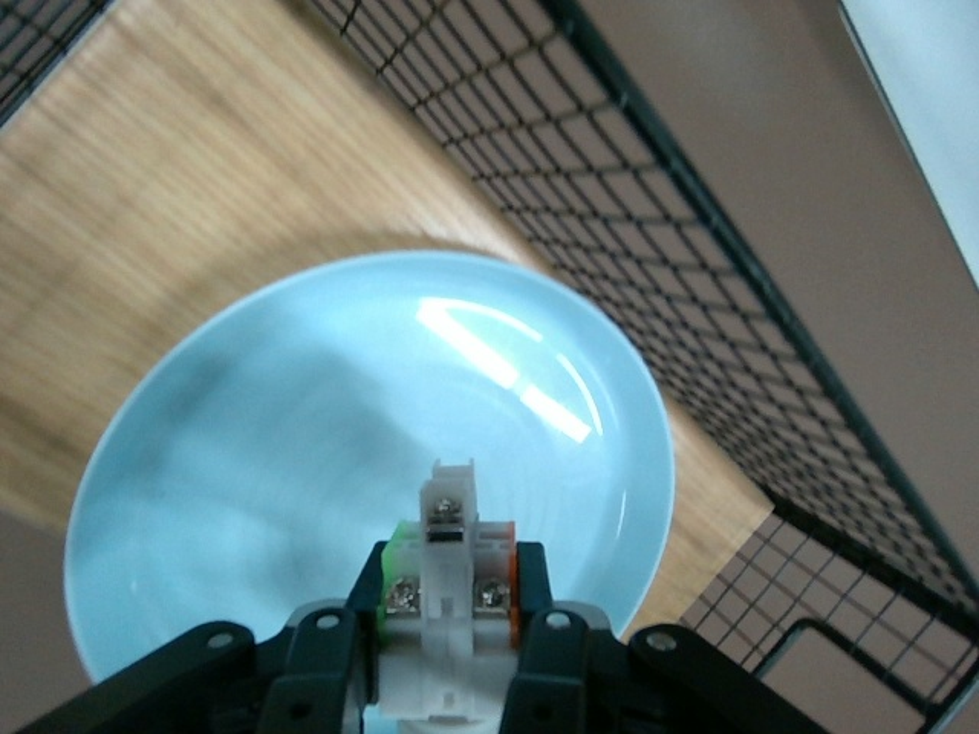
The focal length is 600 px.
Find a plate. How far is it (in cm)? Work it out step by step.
Location: (273, 450)
Opposite edges: (81, 482), (668, 427)
Size in the image = √((668 − 81)² + (482 − 427)²) = 590 px
Actual size ≈ 17.4 cm
Distance from the camera = focal length × actual size / size in the image = 600 × 17.4 / 590 = 17.7 cm
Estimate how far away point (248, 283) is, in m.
0.16
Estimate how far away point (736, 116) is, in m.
0.37
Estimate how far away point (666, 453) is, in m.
0.21
